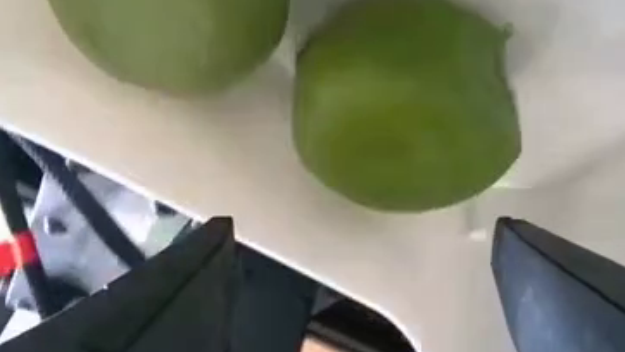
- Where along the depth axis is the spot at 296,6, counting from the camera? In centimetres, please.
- Maybe 14 centimetres.
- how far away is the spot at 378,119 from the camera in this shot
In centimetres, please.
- Depth: 12 centimetres.
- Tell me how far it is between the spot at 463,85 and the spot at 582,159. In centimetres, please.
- Close to 6 centimetres.
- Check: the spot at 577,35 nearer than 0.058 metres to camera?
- no
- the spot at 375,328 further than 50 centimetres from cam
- no
